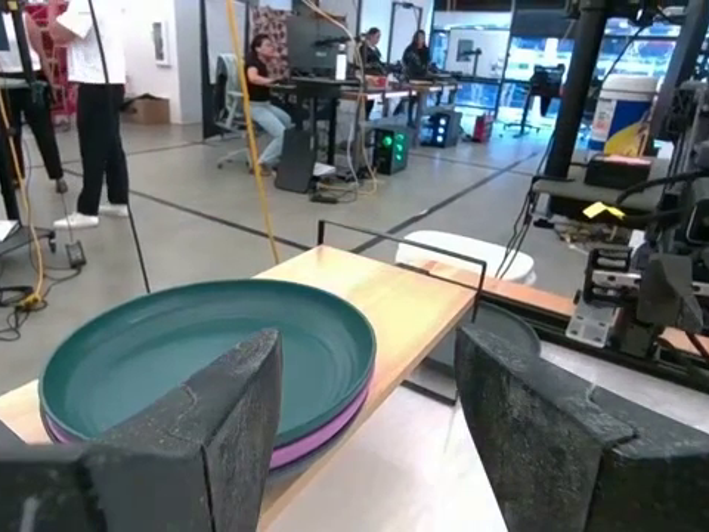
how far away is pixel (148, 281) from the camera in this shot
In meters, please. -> 2.521
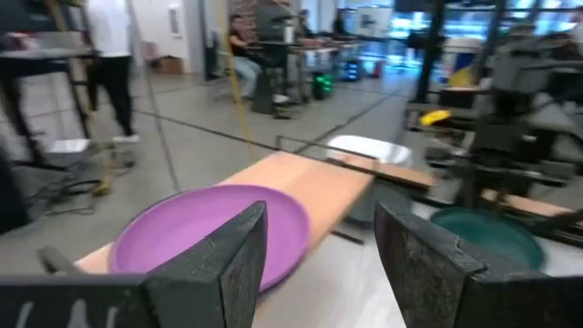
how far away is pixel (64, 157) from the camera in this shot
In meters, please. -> 2.542
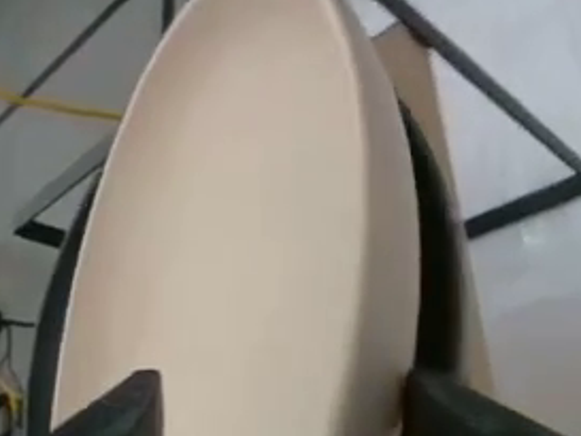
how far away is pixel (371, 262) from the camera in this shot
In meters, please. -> 0.116
